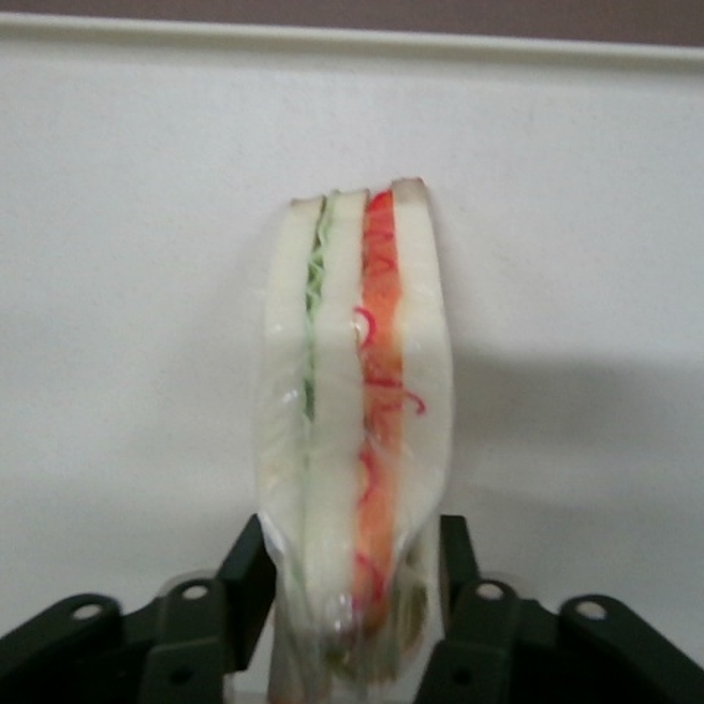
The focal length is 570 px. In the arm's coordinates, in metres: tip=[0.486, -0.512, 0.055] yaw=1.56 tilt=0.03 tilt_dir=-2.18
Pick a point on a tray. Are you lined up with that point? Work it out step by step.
Tray: at (663, 222)
Spot straight below the gripper: (360, 541)
Offset right in the image ≈ 0.101 m
Offset up in the image ≈ 0.093 m
Image right, in the arm's axes = (cos(yaw), sin(yaw)) = (cos(1.56), sin(1.56)) = (0.011, 1.000)
Image up, in the arm's axes = (-sin(yaw), cos(yaw)) = (-1.000, 0.011)
Move = offset right * image right + offset up * image up = 0.101 * (0.011, 1.000) + 0.093 * (-1.000, 0.011) = (-0.092, 0.102) m
New position = tip + move = (0.486, -0.512) + (-0.092, 0.102) = (0.394, -0.410) m
Distance to move = sqrt((-0.092)^2 + 0.102^2) = 0.137 m
Lined up (within 0.02 m)? 0.137 >= 0.02, so no
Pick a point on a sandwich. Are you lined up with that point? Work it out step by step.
Sandwich: at (354, 382)
Spot straight below the gripper: (360, 541)
Offset right in the image ≈ 0.001 m
Offset up in the image ≈ 0.051 m
Image right, in the arm's axes = (cos(yaw), sin(yaw)) = (cos(1.56), sin(1.56)) = (0.011, 1.000)
Image up, in the arm's axes = (-sin(yaw), cos(yaw)) = (-1.000, 0.011)
Move = offset right * image right + offset up * image up = 0.001 * (0.011, 1.000) + 0.051 * (-1.000, 0.011) = (-0.051, 0.002) m
New position = tip + move = (0.486, -0.512) + (-0.051, 0.002) = (0.435, -0.510) m
Distance to move = sqrt((-0.051)^2 + 0.002^2) = 0.051 m
Lined up (within 0.02 m)? 0.051 >= 0.02, so no
